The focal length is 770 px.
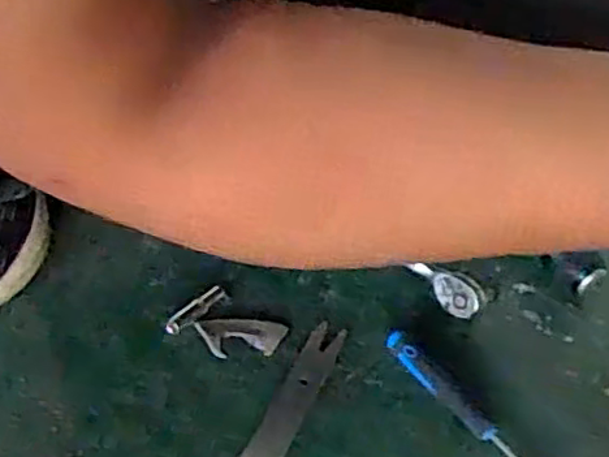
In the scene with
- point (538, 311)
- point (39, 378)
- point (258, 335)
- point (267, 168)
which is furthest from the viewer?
point (538, 311)

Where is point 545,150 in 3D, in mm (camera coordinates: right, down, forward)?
(79, -25, 282)

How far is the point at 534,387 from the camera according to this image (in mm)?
535

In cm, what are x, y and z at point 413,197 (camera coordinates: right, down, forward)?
(3.6, -1.0, 27.8)

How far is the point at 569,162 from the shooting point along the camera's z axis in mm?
280

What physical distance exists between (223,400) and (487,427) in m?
0.161

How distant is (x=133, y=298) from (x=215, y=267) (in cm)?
6.2

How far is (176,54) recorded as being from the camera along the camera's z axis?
0.251m

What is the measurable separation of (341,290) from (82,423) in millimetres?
210

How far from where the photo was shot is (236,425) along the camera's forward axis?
0.453 meters

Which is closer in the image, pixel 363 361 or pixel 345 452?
pixel 345 452

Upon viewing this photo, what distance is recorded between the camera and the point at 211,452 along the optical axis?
0.436 meters

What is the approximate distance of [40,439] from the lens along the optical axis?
41.9 centimetres

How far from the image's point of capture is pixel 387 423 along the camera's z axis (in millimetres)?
479

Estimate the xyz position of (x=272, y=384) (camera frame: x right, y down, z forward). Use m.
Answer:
(-0.020, 0.099, 0.485)

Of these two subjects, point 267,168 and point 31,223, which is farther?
point 31,223

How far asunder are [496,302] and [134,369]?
0.881 feet

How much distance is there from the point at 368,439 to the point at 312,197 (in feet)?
0.795

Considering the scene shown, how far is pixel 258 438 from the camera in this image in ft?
1.478

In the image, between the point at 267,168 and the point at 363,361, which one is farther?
the point at 363,361

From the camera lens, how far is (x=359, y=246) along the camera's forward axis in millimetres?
279

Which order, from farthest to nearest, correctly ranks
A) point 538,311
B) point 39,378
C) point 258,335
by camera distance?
point 538,311
point 258,335
point 39,378

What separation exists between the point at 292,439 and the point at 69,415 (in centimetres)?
13.5
